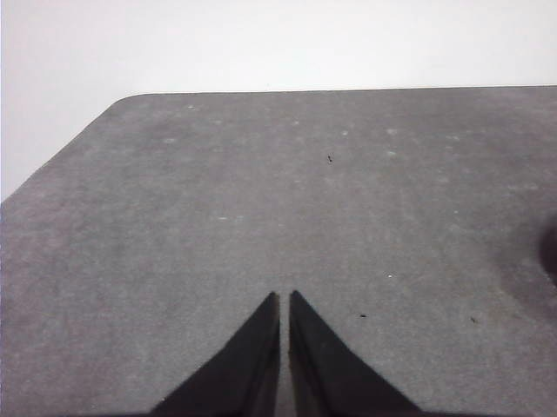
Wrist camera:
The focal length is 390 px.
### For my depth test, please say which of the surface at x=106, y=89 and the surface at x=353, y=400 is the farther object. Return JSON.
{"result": "surface at x=106, y=89"}

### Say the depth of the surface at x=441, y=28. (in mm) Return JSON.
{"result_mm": 655}

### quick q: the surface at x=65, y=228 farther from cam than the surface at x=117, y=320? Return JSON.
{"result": true}

